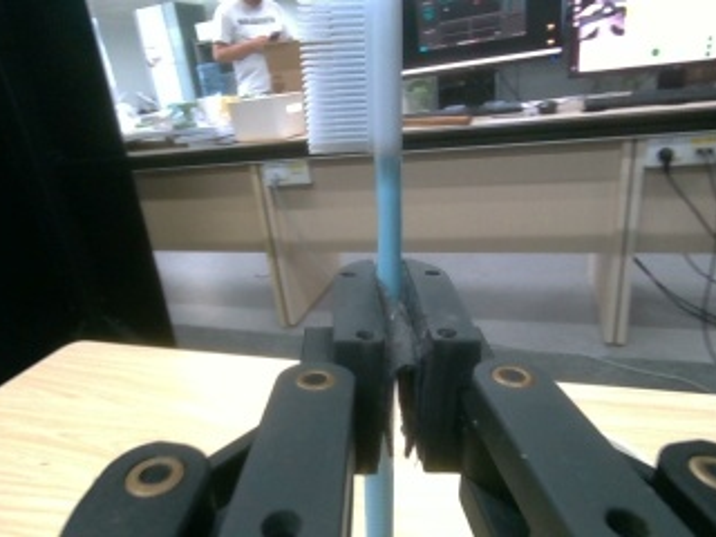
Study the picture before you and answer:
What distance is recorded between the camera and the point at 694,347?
1.480m

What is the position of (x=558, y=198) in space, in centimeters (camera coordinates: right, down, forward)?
(56.9, -20.1, 140.1)

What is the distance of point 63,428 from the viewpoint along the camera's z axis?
481 mm

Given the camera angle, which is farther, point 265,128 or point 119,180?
point 265,128

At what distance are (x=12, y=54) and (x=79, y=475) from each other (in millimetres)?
1186

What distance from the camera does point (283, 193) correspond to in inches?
64.62

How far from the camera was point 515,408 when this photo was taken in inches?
2.64

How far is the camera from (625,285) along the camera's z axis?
1457 millimetres

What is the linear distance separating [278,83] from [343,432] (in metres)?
1.950

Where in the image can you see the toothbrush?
(383, 211)

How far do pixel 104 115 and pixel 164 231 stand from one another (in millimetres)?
688

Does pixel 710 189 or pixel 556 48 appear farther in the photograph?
pixel 556 48

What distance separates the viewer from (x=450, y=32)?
166.1cm

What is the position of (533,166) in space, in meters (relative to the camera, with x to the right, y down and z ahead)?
(0.494, -0.287, 1.384)

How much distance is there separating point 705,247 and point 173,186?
166.0cm

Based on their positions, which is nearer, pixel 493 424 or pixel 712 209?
pixel 493 424

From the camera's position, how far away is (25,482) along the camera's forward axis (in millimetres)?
417

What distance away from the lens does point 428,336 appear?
0.265ft
